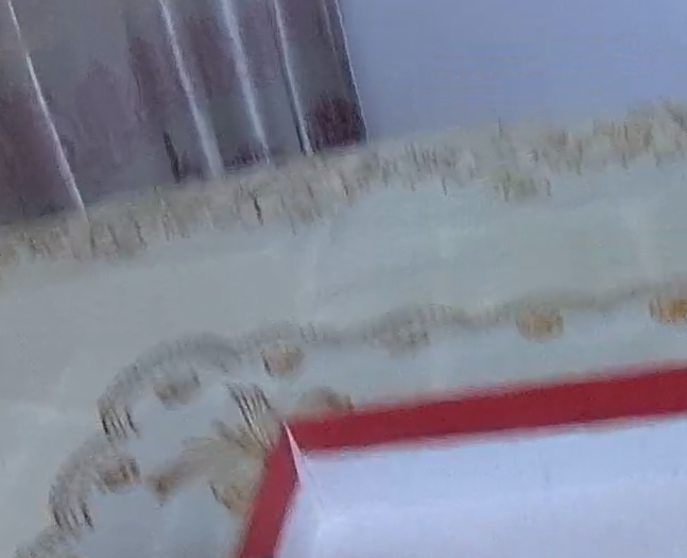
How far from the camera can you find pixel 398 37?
1.20 meters

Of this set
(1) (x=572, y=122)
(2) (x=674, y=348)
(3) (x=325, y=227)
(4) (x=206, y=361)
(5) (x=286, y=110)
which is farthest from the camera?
(5) (x=286, y=110)

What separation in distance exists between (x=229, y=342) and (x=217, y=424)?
0.06 m

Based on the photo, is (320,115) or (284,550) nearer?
(284,550)

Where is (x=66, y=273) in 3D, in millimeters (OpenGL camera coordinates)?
(-178, 7, -484)

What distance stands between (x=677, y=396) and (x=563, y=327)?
0.304 ft

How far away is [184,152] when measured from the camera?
44.36 inches

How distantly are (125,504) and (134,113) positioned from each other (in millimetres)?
772

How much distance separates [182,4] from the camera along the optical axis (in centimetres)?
108.0

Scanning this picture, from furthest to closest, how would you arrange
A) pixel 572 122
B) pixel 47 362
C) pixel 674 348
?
1. pixel 572 122
2. pixel 47 362
3. pixel 674 348

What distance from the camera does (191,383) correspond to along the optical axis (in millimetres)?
332

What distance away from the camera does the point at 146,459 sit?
0.29 metres

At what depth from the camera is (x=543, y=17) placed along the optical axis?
42.01 inches

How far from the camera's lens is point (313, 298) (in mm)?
370

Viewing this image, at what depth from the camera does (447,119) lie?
48.25 inches

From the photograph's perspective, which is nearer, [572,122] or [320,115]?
[572,122]

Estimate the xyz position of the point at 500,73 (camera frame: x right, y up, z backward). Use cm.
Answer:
(22.5, 31.1, -114.7)

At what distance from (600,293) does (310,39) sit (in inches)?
40.61

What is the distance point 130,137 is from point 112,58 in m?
0.10

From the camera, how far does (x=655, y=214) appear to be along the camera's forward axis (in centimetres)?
36.5

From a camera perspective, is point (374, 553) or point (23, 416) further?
point (23, 416)

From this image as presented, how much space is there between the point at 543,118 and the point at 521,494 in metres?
0.35

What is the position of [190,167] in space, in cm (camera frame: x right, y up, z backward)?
(-22.5, 16.3, -113.4)
